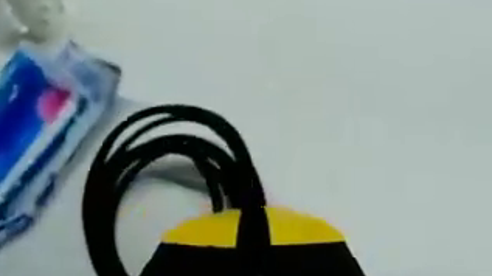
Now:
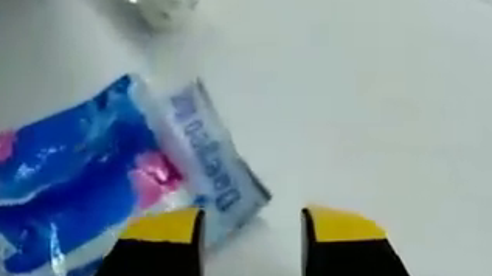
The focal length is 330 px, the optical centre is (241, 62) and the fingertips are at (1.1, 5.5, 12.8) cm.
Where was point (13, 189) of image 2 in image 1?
out of view
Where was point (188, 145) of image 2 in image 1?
[67, 71]
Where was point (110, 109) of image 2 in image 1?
[10, 65]
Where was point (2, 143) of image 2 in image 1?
out of view
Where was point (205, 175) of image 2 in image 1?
[81, 83]
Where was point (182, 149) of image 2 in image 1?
[64, 76]
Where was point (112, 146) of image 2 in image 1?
[18, 87]
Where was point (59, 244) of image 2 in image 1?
out of view
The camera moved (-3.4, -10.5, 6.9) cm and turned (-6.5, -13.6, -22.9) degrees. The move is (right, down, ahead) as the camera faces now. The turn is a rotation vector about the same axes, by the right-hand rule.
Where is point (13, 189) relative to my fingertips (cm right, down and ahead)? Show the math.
In image 1: out of view, so can't triangulate
Depth ≈ 13.8 cm
Right of the camera ≈ -12.5 cm
Down from the camera ≈ 7.0 cm
From the fingertips = (right, down, depth) - fingertips = (-12.5, 7.0, 13.8) - (1.1, 5.5, 12.8) = (-13.6, 1.5, 1.0) cm
Between the fingers? no
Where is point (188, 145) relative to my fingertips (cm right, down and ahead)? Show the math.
In image 1: (67, 71)
Lens distortion: large, but it mostly cancels out here
Corrected for the turn = (67, 71) rotated by (6.5, 13.6, 22.9) degrees = (170, -14)
Parallax in y = -14 - 145 = -159 px
Pixels from centre = -14 - 62 = -76 px
Depth = (focal length * move down - pixels from centre * move ahead) / parallax = (330 * (-10.5) - (-76) * 6.9) / (-159) = (-3465 - (-524.4)) / (-159) = -2940.6 / (-159) = 18.5 cm
Right of the camera ≈ -3.1 cm
Down from the camera ≈ 4.8 cm
From the fingertips = (right, down, depth) - fingertips = (-3.1, 4.8, 18.5) - (1.1, 5.5, 12.8) = (-4.2, -0.7, 5.7) cm
Between the fingers? no
